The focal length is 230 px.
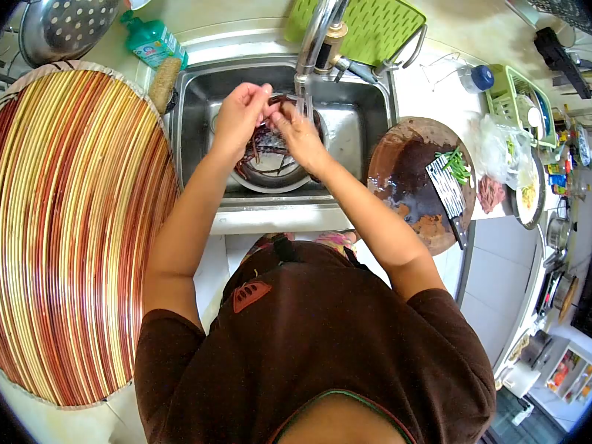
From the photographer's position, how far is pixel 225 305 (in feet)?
1.04

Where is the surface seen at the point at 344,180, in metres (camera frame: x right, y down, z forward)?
(0.077, -0.066, 0.350)

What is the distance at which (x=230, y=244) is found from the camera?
1479mm

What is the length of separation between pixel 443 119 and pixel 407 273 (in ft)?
1.98

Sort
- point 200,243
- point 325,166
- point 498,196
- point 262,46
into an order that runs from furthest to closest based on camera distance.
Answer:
point 498,196
point 262,46
point 325,166
point 200,243

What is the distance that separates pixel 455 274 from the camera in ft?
4.81

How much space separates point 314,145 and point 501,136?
48.0 centimetres

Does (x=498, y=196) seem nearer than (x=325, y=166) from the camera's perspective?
No

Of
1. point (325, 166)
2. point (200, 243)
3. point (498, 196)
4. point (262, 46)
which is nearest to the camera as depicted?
point (200, 243)

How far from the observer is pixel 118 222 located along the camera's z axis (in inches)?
12.46

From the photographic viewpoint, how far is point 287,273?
0.35m

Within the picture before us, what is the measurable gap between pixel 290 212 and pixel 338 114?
1.302ft

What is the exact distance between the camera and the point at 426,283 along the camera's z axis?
12.07 inches

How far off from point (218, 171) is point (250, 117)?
0.09 meters

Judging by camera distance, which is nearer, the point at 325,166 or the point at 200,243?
the point at 200,243

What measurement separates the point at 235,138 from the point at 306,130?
11.3 cm

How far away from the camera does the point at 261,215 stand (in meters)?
0.56

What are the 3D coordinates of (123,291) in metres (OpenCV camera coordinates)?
(-0.330, 0.138, 0.327)

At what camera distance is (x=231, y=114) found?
28.4 cm

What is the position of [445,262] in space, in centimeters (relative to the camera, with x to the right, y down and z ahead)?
(116.1, 33.3, 147.4)

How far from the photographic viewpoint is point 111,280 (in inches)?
11.67

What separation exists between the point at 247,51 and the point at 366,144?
1.634 feet
